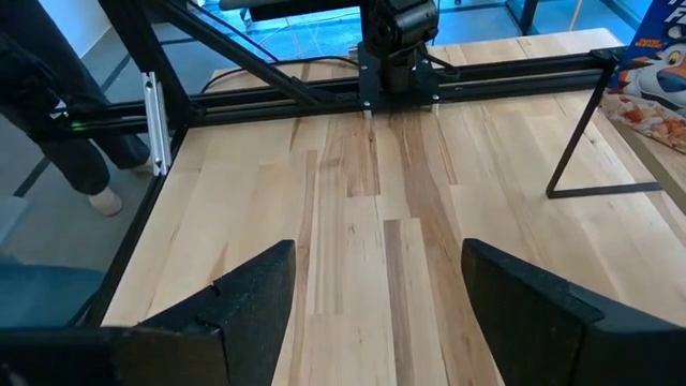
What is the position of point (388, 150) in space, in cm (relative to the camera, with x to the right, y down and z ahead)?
(5.7, -6.2, 50.4)

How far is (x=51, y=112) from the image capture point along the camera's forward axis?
1.929 feet

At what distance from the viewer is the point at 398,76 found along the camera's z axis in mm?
528

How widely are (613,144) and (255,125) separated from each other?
1.732 ft

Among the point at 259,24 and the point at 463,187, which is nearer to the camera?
the point at 463,187

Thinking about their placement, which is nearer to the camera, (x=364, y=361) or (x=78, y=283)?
(x=364, y=361)

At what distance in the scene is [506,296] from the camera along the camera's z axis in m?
0.08

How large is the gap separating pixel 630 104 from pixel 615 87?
0.78 inches

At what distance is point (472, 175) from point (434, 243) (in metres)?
0.12

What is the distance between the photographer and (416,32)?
0.47m

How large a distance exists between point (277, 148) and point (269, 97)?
4.69 inches

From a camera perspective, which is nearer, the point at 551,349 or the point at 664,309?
the point at 551,349

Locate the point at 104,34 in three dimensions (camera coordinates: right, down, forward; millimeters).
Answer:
(-2214, -1431, 3097)

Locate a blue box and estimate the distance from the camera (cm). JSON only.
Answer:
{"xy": [655, 65], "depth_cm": 26.5}

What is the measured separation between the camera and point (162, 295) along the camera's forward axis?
1.281ft

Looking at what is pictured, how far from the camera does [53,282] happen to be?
1.375ft

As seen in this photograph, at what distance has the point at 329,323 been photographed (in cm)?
35.1

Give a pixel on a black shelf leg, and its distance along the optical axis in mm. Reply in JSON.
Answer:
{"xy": [573, 142], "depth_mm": 356}

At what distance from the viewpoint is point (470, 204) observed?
42.8cm
